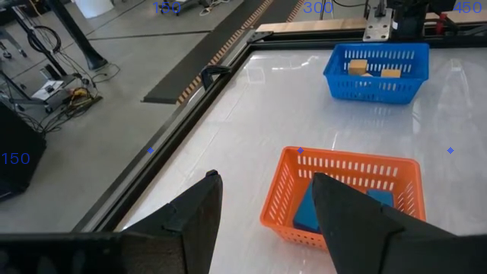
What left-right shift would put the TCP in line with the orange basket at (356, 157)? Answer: right 4.9 inches
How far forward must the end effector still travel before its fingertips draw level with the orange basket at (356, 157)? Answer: 7.0 inches
